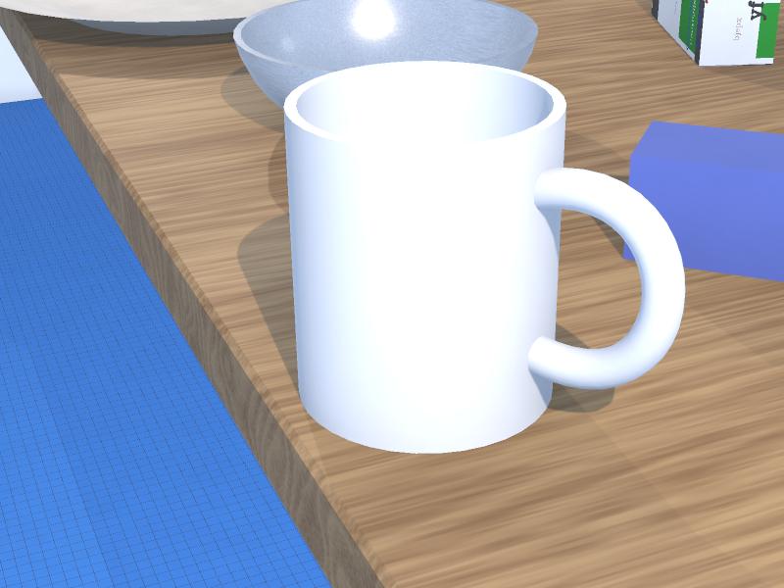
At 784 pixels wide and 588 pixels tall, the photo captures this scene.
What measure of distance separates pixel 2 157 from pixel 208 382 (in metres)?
1.260

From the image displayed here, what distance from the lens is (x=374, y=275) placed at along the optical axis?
30.3cm

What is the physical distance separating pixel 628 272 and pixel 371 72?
0.389 feet

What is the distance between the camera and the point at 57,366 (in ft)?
7.298

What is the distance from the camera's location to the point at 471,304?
0.305 metres

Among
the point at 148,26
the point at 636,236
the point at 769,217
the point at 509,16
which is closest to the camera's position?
the point at 636,236

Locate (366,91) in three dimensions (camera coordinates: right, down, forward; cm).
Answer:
(-0.7, -5.4, 34.5)

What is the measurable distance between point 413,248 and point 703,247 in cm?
14.7

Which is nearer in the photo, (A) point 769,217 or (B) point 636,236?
(B) point 636,236

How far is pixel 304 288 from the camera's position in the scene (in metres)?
0.322

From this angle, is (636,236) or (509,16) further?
(509,16)

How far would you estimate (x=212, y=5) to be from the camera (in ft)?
2.334

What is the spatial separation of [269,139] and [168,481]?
4.762 feet

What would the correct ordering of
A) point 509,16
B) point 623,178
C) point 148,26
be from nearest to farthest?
point 623,178
point 509,16
point 148,26

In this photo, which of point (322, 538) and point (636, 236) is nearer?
point (636, 236)

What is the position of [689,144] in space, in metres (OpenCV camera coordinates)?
(0.095, -0.048, 0.414)

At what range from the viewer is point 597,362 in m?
0.312

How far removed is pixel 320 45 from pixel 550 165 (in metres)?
0.289

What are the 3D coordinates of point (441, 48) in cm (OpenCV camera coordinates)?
(2.2, -10.9, 57.6)

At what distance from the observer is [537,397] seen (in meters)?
0.332

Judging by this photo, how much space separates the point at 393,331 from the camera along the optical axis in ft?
1.011

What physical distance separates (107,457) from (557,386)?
1705mm

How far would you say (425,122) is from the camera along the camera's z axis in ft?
1.157
